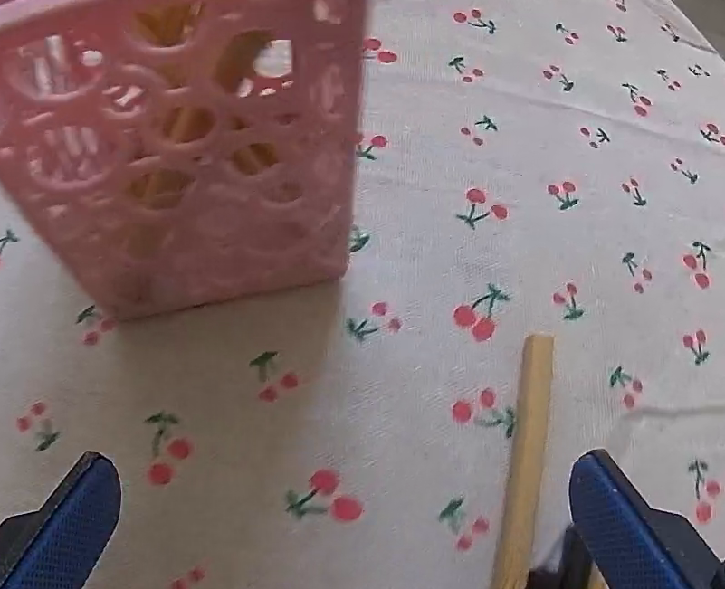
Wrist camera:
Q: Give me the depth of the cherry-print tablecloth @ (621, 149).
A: 18.5 centimetres
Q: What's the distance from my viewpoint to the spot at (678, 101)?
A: 20.4 centimetres
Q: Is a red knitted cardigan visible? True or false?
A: False
